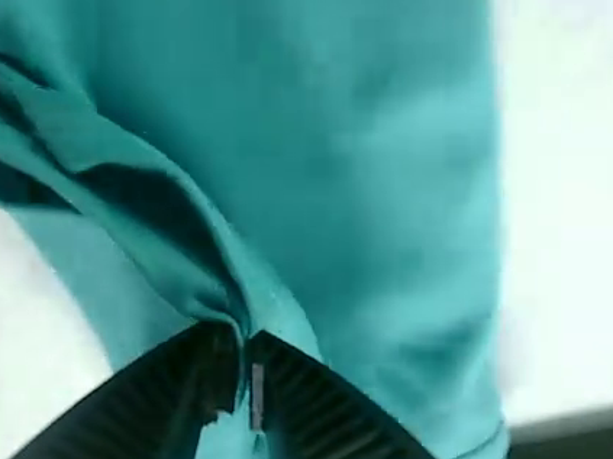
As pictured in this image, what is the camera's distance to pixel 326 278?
18.7 cm

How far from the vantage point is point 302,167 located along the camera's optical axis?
0.580ft

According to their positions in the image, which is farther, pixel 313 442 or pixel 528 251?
pixel 528 251

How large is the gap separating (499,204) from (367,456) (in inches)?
4.35

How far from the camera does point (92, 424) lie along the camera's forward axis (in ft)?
0.319

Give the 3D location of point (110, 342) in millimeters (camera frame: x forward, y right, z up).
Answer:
(190, -58, -33)

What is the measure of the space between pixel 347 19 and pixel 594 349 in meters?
0.127

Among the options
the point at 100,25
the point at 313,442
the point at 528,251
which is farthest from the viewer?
the point at 528,251

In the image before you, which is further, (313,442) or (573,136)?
(573,136)

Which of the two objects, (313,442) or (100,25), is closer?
(313,442)

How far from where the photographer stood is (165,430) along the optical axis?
0.099 metres

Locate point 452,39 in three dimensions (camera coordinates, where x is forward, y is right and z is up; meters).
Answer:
(0.167, 0.036, 0.047)

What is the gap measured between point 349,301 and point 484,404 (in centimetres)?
5.6

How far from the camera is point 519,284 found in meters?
0.197

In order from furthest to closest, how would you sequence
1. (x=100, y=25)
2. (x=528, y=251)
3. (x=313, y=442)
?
(x=528, y=251), (x=100, y=25), (x=313, y=442)

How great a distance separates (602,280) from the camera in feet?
0.650

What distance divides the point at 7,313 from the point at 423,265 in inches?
4.92

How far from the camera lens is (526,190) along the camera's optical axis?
186mm

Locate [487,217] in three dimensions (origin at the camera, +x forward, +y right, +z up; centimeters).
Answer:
(18.6, 5.0, 0.3)

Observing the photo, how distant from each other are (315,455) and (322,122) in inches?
3.93

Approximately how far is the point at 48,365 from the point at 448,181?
0.440 ft

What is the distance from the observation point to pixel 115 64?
165mm

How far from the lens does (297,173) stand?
6.99 inches
